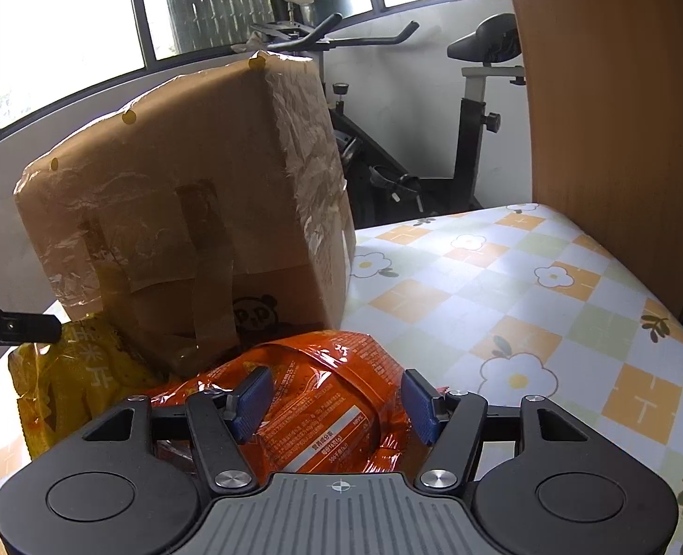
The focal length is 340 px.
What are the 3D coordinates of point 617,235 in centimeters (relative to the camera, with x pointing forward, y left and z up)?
(40.5, -41.4, 6.9)

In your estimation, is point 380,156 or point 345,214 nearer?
point 345,214

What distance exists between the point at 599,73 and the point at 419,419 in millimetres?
498

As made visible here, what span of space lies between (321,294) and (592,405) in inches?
7.99

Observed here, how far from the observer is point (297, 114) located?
22.6 centimetres

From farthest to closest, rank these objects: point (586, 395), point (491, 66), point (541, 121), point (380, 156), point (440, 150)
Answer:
point (440, 150), point (380, 156), point (491, 66), point (541, 121), point (586, 395)

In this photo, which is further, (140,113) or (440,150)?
(440,150)

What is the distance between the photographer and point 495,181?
3.570 feet

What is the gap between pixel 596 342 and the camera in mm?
214

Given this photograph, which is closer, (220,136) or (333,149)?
(220,136)

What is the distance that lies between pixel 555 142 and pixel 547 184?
0.073 m

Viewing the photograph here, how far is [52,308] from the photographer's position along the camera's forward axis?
0.522 m

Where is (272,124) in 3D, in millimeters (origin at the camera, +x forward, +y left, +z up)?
(188, 40, 89)

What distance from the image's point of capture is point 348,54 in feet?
4.062

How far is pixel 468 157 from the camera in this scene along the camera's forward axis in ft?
2.882

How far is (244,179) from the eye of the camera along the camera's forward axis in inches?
8.02

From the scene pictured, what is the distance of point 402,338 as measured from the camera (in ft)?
0.907

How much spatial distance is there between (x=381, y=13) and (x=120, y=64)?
42.99 inches

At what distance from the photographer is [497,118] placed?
77.2 cm

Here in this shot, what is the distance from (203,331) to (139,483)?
0.573 ft

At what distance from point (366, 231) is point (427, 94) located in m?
0.921

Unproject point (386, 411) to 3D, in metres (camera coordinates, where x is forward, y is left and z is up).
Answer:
(0.147, -0.020, -0.059)

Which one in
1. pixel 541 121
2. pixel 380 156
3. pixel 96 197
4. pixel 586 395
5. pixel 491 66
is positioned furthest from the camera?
pixel 380 156
